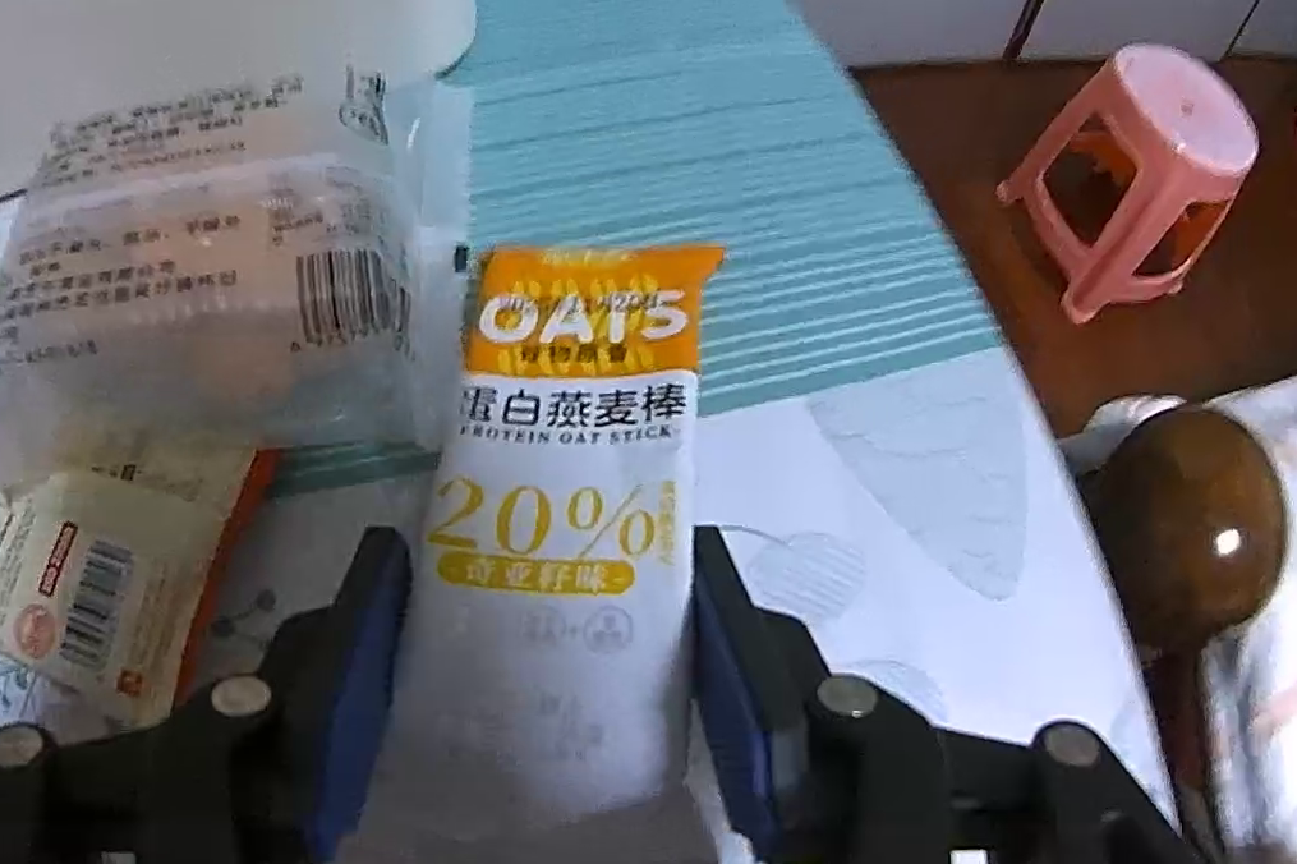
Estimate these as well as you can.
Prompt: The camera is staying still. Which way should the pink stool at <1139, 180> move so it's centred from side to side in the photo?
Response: Left.

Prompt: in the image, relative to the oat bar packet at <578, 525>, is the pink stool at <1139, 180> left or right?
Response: Right.

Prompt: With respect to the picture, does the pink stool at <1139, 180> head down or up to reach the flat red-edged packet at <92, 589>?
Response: Down.

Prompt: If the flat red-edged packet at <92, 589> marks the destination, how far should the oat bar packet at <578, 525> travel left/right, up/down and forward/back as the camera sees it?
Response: Left: 3.6in, down: 0.8in, forward: 0.7in.

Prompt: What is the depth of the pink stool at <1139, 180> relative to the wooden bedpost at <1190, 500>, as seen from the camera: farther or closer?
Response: Farther.

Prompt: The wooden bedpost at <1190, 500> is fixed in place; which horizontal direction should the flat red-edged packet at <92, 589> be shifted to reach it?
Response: Right.

